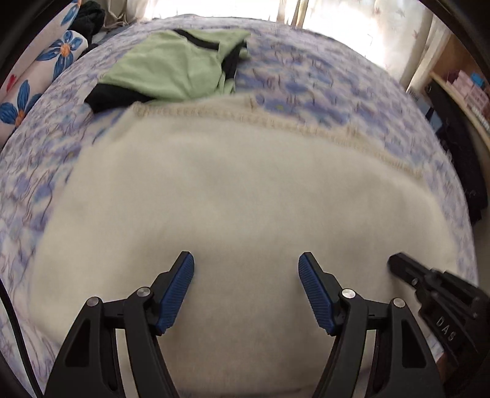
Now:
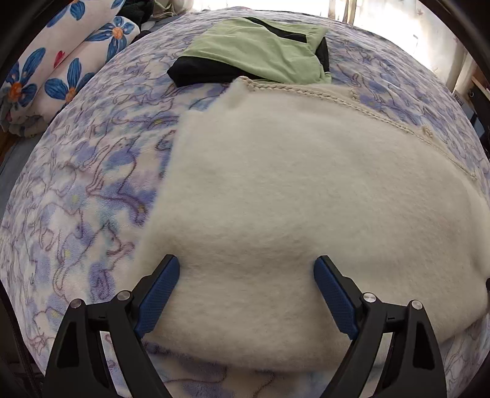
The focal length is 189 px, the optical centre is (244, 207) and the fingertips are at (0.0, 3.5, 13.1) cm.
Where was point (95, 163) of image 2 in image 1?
[28, 196]
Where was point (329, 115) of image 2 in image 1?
[203, 133]
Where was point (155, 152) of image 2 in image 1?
[63, 185]
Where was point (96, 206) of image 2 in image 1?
[28, 235]
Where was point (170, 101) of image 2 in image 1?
[83, 131]
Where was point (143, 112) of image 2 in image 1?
[63, 143]
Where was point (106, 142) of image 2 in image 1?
[37, 175]
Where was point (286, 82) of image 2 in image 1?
[180, 100]
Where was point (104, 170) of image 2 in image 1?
[33, 203]
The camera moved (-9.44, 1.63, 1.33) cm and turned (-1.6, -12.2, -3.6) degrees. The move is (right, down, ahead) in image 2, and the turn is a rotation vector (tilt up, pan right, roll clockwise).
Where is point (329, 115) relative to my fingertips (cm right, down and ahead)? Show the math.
Same point in image 1: (203, 133)
Lens distortion: too large to triangulate
Depth ~ 17.2 cm
Right of the camera ~ 9.3 cm
Down from the camera ~ -10.0 cm
From the fingertips = (right, down, depth) - fingertips = (9.3, -10.0, 17.2) - (0.0, 3.5, 13.1) = (9.3, -13.5, 4.1) cm
Would closing now pinch that exact spot? no
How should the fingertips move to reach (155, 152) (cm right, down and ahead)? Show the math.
Same point in image 1: (63, 185)
Lens distortion: too large to triangulate
Depth ~ 19.4 cm
Right of the camera ~ -10.3 cm
Down from the camera ~ -6.4 cm
From the fingertips = (right, down, depth) - fingertips = (-10.3, -6.4, 19.4) - (0.0, 3.5, 13.1) = (-10.3, -9.9, 6.3) cm
Would closing now pinch that exact spot? no
